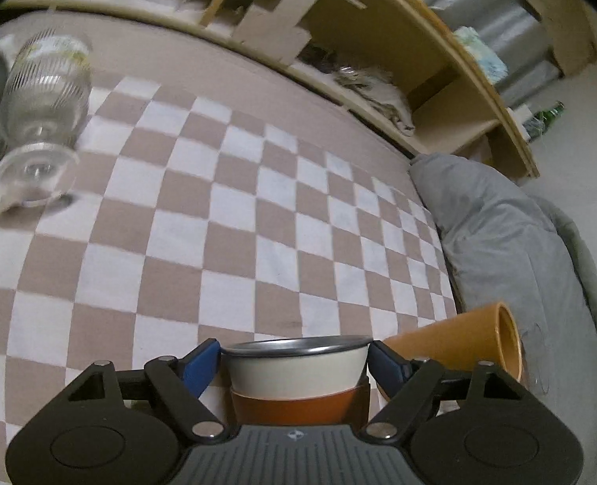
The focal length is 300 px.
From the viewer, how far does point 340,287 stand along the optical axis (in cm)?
26.1

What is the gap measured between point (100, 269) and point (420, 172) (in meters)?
0.676

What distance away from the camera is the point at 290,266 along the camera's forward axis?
238 millimetres

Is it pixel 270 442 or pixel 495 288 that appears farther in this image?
pixel 495 288

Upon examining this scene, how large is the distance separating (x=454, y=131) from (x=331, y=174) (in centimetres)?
62.5

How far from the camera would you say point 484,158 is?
2.766ft

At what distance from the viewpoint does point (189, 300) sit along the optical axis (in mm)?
177

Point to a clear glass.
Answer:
(43, 118)

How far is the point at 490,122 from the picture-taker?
63.1cm

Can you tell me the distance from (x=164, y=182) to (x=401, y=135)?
665mm

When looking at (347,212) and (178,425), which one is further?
(347,212)

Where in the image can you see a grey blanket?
(512, 244)

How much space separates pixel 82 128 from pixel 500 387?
0.298m

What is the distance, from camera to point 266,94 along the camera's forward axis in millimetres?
439

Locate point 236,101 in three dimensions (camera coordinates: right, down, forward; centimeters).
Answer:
(-8.6, -20.0, 37.7)

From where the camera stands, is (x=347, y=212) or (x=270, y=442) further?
(x=347, y=212)

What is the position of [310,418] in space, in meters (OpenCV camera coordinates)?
(0.005, 0.074, 0.109)

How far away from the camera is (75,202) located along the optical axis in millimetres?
156

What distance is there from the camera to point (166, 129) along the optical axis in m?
0.225
